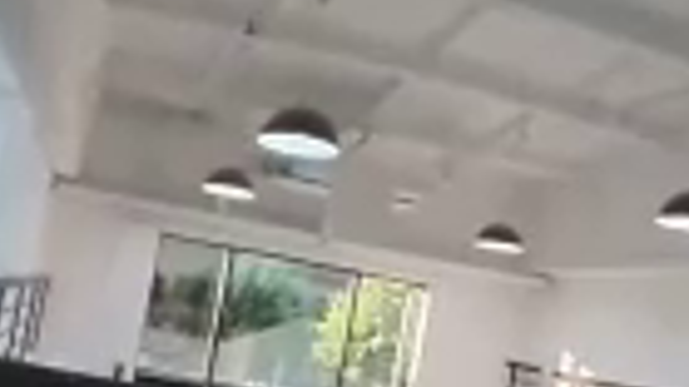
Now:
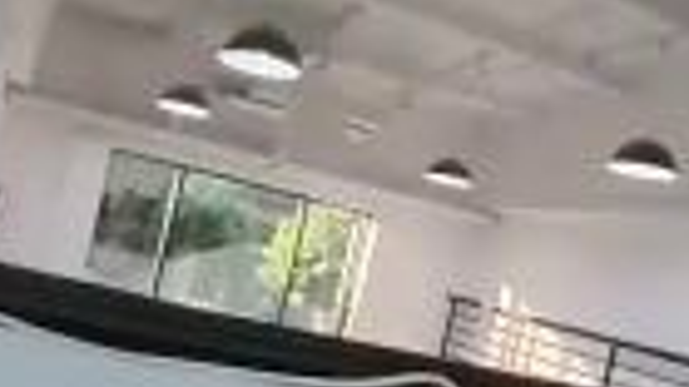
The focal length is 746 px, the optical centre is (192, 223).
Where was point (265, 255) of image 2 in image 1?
[320, 332]
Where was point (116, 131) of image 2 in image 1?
[164, 216]
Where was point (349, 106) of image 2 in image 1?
[393, 179]
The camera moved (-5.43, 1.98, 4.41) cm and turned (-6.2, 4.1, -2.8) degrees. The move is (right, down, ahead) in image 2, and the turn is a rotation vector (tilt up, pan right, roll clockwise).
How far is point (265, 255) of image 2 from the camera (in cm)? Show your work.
In image 1: (320, 332)
Lens distortion: small
Corrected for the turn = (320, 332) rotated by (6.2, -4.1, 2.8) degrees = (261, 255)
Disparity in x = 261 − 265 = -4 px, too small to triangulate
Depth by eye ≈ 640.6 cm
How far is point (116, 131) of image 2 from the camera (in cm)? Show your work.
In image 1: (164, 216)
Lens distortion: small
Corrected for the turn = (164, 216) rotated by (6.2, -4.1, 2.8) degrees = (112, 132)
Disparity in x = 112 − 116 = -4 px, too small to triangulate
Depth by eye ≈ 653.2 cm
